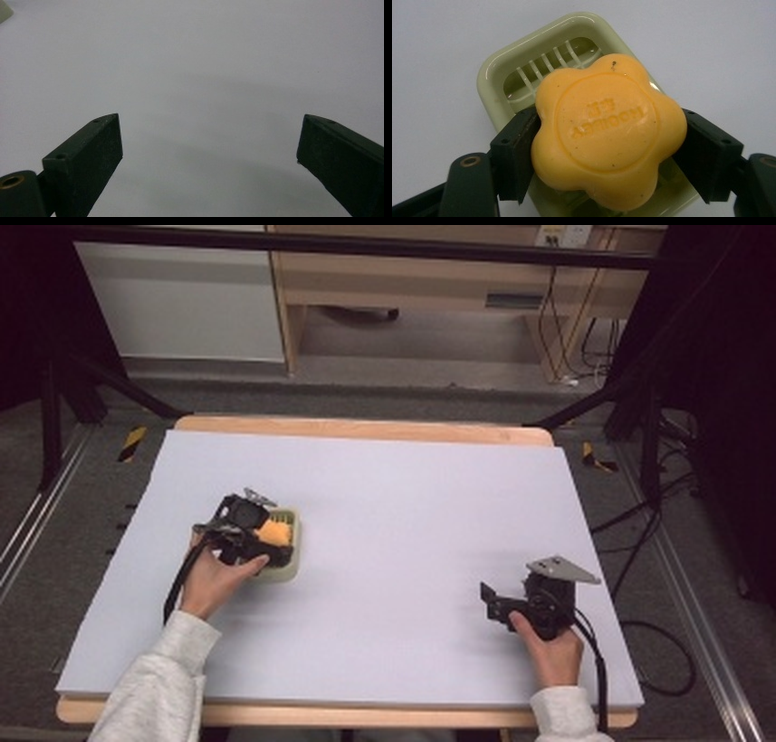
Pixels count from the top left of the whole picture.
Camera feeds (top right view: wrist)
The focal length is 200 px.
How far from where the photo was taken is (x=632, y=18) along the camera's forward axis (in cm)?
15.5

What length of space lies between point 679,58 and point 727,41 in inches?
1.61

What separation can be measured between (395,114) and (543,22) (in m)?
0.126

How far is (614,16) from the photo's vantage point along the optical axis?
0.156 m

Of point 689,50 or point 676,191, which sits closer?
point 676,191

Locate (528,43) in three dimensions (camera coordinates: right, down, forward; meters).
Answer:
(-0.033, -0.038, 0.115)

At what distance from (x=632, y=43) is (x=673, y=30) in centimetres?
3.4

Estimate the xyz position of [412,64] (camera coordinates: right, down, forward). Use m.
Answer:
(-0.130, -0.033, 0.148)

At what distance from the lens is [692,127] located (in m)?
0.077

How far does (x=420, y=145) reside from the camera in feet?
0.431

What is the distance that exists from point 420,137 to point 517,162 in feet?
0.365

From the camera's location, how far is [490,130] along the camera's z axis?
0.133 meters

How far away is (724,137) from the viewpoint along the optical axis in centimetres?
6.8

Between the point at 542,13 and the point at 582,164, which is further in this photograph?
the point at 542,13

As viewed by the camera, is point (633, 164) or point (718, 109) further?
point (718, 109)

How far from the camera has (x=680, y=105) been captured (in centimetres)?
13.5

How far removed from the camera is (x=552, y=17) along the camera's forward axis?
157 mm

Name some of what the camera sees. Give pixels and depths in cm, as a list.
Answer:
- pale green soap dish (523,68): 12.2 cm
- orange flower-shaped soap (608,131): 6.5 cm
